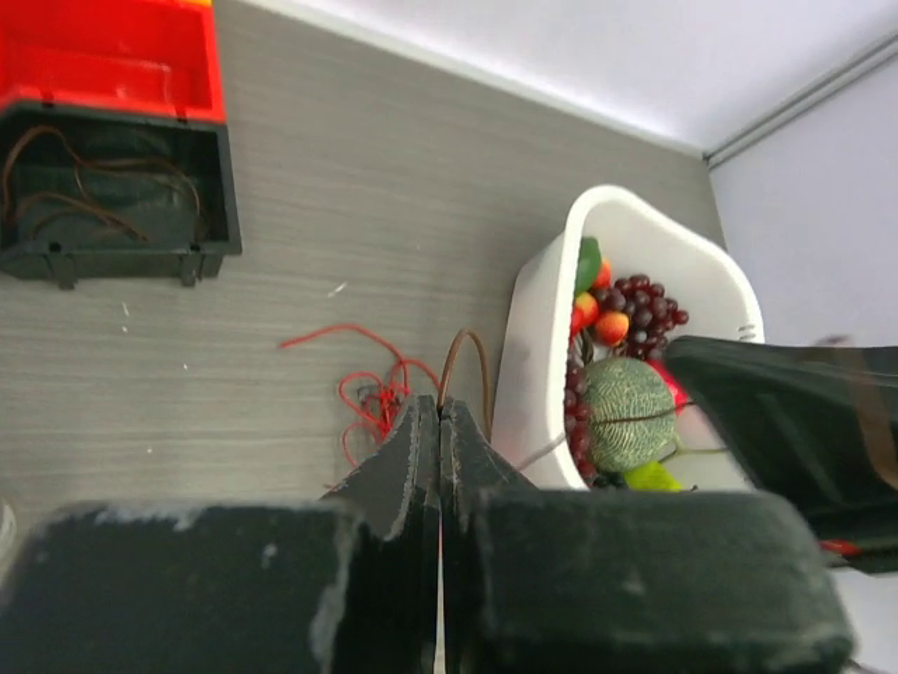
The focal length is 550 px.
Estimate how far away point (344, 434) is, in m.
0.51
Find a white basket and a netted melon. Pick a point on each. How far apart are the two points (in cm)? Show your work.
White basket: pixel (640, 239), depth: about 63.0 cm
Netted melon: pixel (625, 389), depth: about 54.2 cm
Gap across the image: about 17.0 cm
Depth gap = 63.0 - 54.2 = 8.8 cm
Total distance = sqrt(gap across the image^2 + depth gap^2) = sqrt(17.0^2 + 8.8^2) = 19.1 cm
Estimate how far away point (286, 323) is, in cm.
51.6
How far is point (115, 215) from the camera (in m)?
0.47
